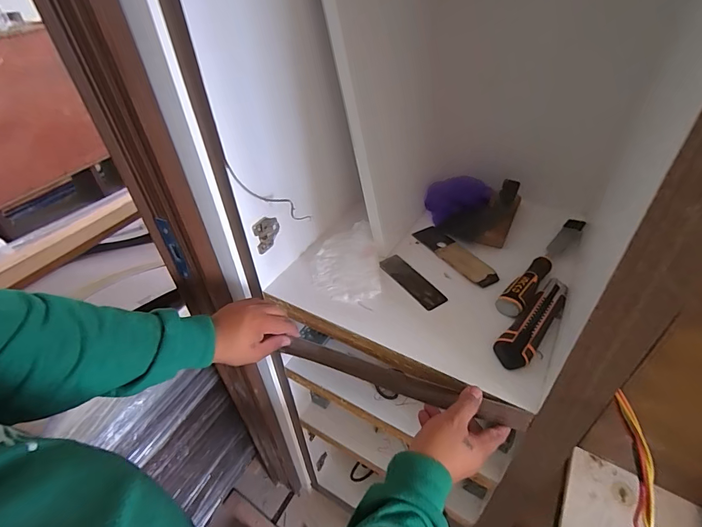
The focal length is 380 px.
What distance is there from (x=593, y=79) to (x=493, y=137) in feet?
0.579

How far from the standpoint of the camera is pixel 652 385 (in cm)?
42.9

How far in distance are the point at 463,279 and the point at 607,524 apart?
0.366 m

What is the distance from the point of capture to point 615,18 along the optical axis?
562mm

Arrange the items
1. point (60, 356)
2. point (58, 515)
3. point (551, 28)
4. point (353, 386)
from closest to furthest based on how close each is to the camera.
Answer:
point (58, 515), point (60, 356), point (551, 28), point (353, 386)

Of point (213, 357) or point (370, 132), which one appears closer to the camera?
point (213, 357)

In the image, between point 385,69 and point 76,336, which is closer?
point 76,336

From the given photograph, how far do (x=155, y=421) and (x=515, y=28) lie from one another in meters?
0.934

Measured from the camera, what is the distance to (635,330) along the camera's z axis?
0.310 meters

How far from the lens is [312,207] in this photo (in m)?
0.735

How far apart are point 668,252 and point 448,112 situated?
0.466 meters

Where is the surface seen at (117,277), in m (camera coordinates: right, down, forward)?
(-0.622, 0.038, 1.002)

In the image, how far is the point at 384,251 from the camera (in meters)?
0.665

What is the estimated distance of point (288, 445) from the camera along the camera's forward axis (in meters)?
1.000

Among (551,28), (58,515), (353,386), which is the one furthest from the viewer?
(353,386)

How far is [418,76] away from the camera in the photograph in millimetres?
568

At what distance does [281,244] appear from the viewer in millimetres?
610

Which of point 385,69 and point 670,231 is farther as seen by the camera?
point 385,69

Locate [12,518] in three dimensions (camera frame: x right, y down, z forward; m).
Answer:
(-0.193, 0.146, 0.214)

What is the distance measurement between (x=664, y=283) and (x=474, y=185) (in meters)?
0.484

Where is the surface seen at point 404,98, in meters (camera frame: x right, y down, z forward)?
(0.085, -0.262, 0.596)

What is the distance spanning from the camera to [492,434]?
436 mm

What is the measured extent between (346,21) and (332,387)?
590mm
